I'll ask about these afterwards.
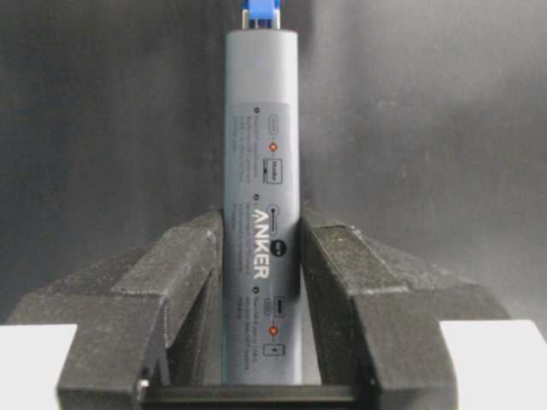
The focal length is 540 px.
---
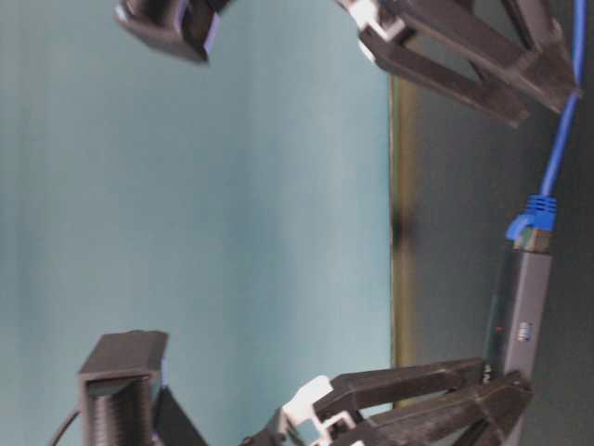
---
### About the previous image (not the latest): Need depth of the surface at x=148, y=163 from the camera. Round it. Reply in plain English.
The distance from the camera to the surface at x=148, y=163 is 22 centimeters.

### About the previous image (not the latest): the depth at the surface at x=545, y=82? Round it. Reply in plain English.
Measured from the camera, the surface at x=545, y=82 is 23 centimeters away.

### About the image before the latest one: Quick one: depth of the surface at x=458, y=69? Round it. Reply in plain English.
The surface at x=458, y=69 has a depth from the camera of 23 centimeters.

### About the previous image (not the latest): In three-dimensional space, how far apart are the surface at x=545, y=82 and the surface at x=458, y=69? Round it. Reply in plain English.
As the crow flies, the surface at x=545, y=82 to the surface at x=458, y=69 is 4 centimeters.

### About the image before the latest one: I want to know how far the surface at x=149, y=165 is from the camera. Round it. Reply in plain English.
The surface at x=149, y=165 appears at a camera distance of 21 centimeters.

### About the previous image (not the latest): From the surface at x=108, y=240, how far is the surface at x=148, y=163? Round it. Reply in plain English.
The direct distance between the surface at x=108, y=240 and the surface at x=148, y=163 works out to 3 centimeters.

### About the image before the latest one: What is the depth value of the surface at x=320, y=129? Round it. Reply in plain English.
The camera is separated from the surface at x=320, y=129 by 22 centimeters.

